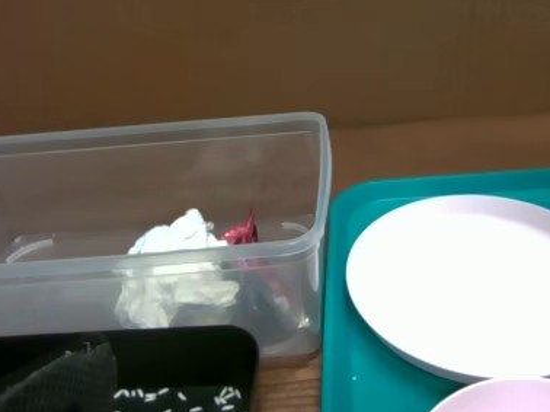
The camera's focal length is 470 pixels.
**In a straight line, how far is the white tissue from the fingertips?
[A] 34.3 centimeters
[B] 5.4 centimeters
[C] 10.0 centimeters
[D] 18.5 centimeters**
[D]

